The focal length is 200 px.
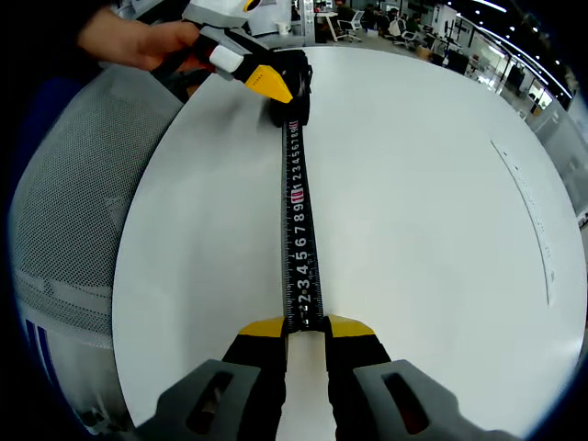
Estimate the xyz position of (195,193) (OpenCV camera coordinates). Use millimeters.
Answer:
(-112, -34, 181)

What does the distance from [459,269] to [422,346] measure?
0.077m

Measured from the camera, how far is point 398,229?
0.499 feet

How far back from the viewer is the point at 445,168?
17.7 centimetres

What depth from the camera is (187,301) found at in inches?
5.39

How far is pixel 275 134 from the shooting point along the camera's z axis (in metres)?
0.208

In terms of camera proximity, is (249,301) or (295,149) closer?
(249,301)

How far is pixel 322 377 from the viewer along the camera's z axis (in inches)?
4.25

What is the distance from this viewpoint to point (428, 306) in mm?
123

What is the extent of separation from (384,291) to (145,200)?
27.7 cm

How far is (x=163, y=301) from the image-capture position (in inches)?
5.38

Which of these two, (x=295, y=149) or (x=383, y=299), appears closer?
(x=383, y=299)

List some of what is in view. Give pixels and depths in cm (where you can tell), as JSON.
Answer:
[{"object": "case", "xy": [294, 89], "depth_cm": 16.2}, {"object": "grey mesh chair", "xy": [63, 201]}, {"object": "blade", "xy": [299, 221], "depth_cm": 13.9}]

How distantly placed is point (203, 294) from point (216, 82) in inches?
16.84

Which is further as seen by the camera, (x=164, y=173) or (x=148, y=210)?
(x=164, y=173)

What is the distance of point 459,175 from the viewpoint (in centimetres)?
17.3

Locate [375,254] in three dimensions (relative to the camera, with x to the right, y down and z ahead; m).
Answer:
(0.058, 0.023, 0.145)

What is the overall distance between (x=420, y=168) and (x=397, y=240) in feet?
0.308
